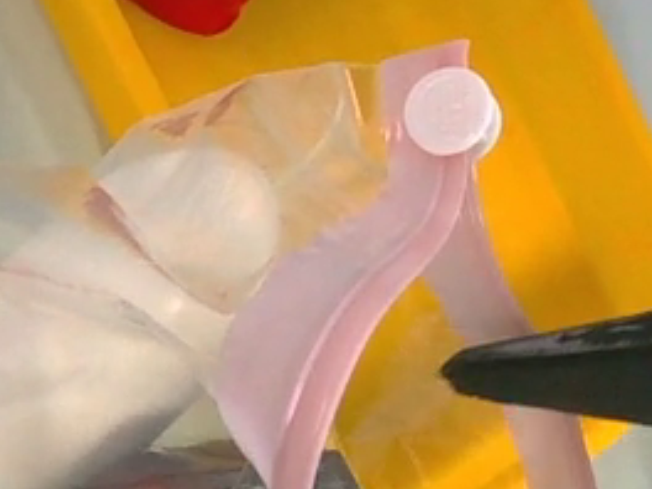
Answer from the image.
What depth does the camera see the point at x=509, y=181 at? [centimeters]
55.0cm
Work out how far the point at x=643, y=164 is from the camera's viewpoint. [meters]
0.523m
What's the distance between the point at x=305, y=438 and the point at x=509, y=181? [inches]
17.5in
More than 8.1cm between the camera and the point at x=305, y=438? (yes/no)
Yes
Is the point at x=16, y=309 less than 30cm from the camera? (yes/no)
Yes
